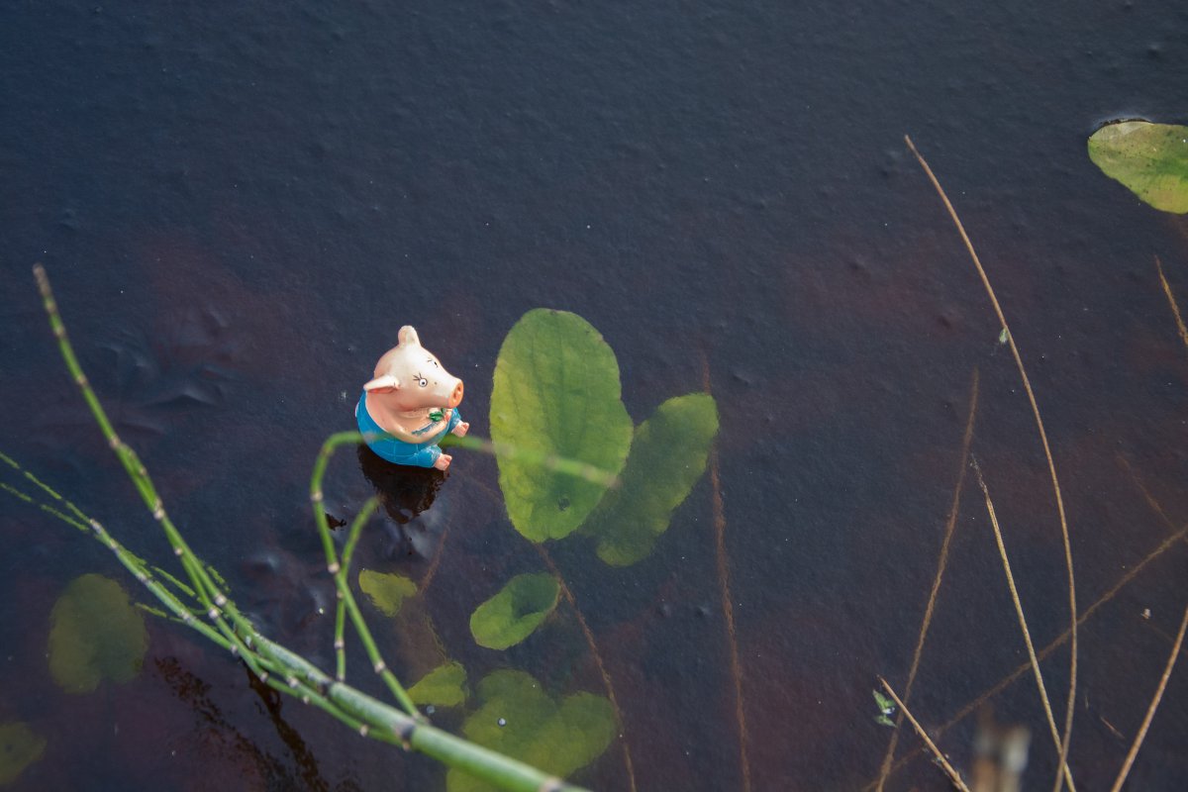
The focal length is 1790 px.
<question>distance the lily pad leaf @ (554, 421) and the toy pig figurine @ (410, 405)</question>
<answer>7.1 centimetres.</answer>
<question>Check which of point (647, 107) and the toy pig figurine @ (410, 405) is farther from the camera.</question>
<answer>Point (647, 107).</answer>
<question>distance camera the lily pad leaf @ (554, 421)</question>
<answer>72.6 centimetres.</answer>
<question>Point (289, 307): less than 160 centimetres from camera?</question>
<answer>Yes.</answer>
